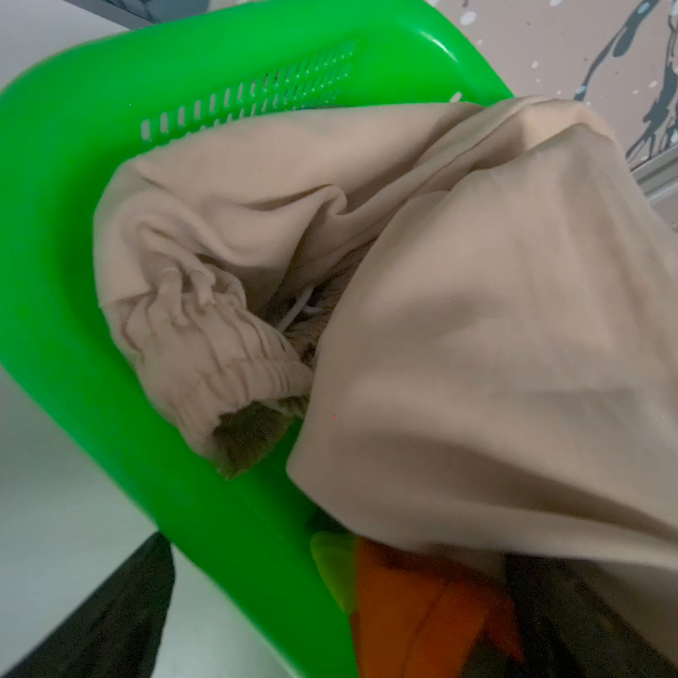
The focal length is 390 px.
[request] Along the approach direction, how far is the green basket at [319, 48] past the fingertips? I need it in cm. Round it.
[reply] 15 cm
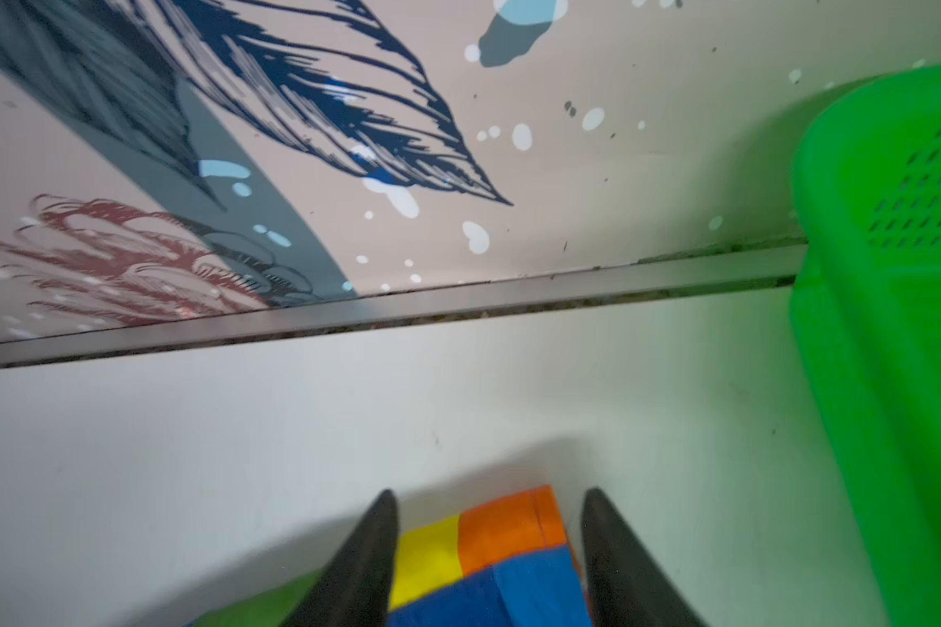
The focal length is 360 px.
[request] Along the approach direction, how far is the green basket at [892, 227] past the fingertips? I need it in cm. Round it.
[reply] 12 cm
